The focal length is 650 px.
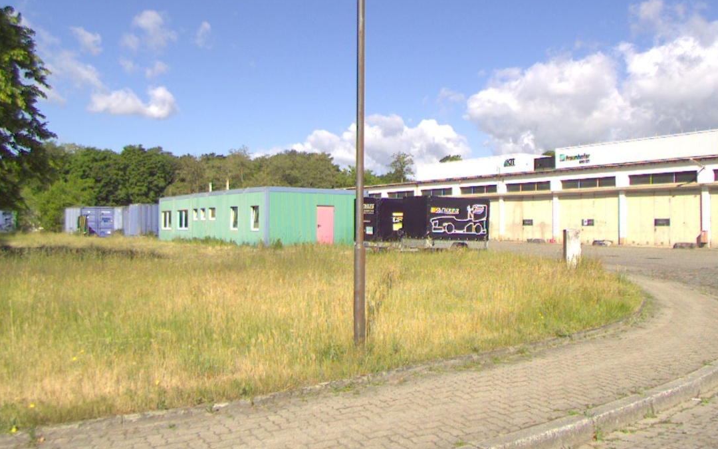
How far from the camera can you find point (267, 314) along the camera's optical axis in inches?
307

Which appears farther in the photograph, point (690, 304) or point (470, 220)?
point (470, 220)

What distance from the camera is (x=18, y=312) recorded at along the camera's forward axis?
778cm

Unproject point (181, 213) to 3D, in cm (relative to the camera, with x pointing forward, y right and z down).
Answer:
(4010, -1106, -63)

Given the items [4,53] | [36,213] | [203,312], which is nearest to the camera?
[203,312]

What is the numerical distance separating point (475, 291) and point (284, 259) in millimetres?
6311

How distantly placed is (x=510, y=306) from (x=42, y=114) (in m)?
12.5

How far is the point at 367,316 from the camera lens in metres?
7.23

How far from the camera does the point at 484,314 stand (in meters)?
8.15

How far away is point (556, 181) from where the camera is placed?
2063 inches

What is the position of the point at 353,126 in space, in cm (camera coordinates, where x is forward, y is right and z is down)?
(645, -6, -94)

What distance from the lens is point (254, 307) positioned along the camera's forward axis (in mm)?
8258

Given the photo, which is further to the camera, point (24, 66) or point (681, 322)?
point (24, 66)

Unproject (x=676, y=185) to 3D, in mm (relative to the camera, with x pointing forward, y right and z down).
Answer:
(44121, 20948, -2526)

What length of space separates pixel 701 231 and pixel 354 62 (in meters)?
42.1

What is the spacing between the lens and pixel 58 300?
28.0 ft

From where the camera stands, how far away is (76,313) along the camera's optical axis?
8.32 meters

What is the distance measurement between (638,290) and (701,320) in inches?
115

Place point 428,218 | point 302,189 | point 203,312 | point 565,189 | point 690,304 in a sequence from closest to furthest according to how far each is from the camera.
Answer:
point 203,312 → point 690,304 → point 428,218 → point 302,189 → point 565,189

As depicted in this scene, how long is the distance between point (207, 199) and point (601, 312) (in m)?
29.8

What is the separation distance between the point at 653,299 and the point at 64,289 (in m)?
9.95

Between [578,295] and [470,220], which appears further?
[470,220]

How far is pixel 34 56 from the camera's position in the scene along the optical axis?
15.9 metres
